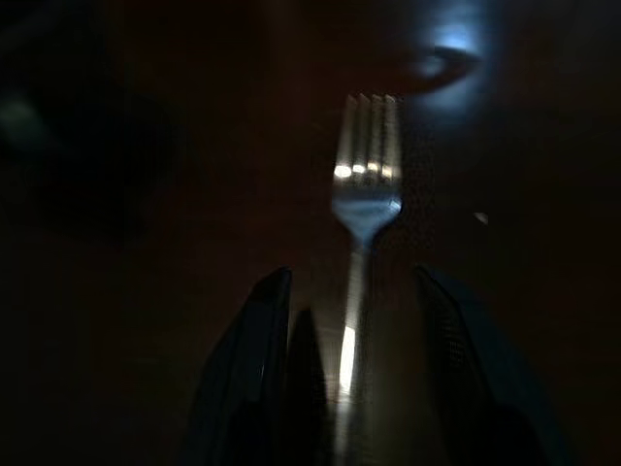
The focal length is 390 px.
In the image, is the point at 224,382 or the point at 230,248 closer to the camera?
the point at 224,382

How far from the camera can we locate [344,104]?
0.17 m

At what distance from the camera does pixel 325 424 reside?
101mm

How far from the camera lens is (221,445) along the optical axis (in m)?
0.07

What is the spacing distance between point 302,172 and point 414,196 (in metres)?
0.04

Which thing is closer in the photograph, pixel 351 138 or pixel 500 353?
pixel 500 353

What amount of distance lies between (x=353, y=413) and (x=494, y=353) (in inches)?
1.77

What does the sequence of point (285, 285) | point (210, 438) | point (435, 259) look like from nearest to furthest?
point (210, 438), point (285, 285), point (435, 259)

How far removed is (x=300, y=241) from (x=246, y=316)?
5.5cm

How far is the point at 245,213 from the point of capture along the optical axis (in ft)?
0.48

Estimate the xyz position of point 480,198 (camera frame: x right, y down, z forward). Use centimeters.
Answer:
(6.2, -1.0, 14.1)

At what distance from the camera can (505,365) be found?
7.1 cm

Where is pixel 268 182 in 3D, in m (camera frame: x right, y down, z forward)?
(-0.016, -0.017, 0.150)

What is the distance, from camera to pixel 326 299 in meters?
0.12

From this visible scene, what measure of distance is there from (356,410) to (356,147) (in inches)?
3.56

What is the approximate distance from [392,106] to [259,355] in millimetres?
123

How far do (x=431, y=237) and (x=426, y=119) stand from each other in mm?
58

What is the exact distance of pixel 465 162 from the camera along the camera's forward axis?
152 mm

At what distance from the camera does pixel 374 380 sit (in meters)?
0.11

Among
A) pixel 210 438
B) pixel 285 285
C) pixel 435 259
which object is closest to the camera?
pixel 210 438

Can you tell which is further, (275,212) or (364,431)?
(275,212)

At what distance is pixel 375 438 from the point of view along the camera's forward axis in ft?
0.32

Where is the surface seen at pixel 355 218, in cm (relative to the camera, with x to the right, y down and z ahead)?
(1.5, -0.3, 13.2)
